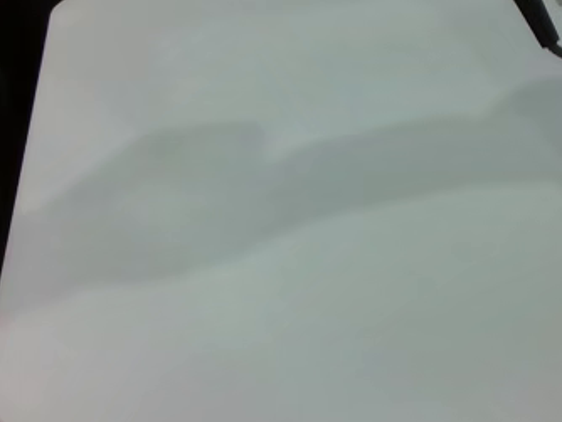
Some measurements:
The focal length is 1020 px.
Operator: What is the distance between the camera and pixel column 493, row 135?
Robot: From the lens, pixel column 493, row 135 is about 458 millimetres away.
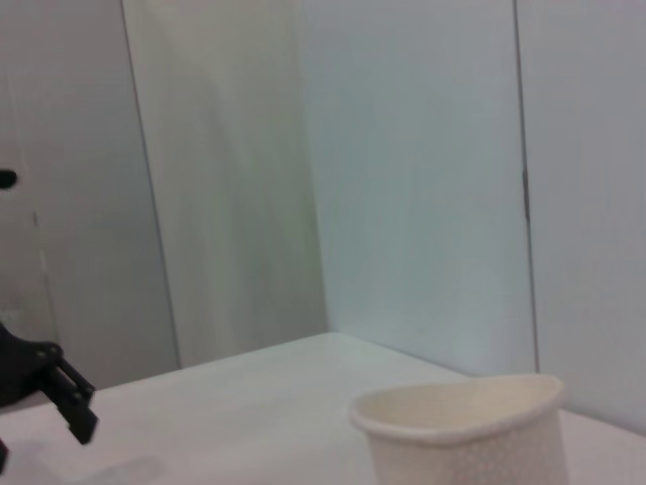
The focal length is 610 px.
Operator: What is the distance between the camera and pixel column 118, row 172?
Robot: From the lens, pixel column 118, row 172 is about 1746 millimetres away.
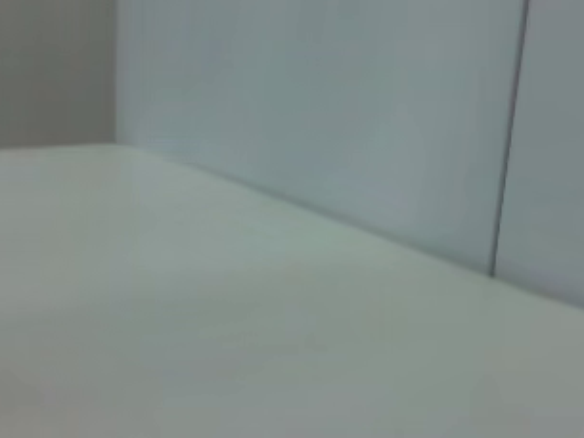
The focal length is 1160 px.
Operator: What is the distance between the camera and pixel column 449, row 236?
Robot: From the lens, pixel column 449, row 236 is about 639 millimetres away.
